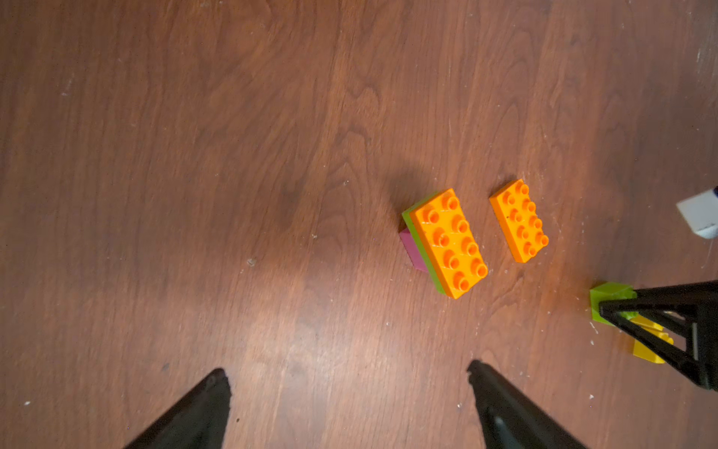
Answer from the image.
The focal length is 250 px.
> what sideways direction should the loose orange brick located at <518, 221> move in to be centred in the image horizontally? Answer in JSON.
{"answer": "left"}
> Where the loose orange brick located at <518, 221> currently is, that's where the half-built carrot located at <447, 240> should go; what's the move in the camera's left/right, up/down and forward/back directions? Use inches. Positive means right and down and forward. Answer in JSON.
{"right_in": 3.2, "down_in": -0.5, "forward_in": 2.0}
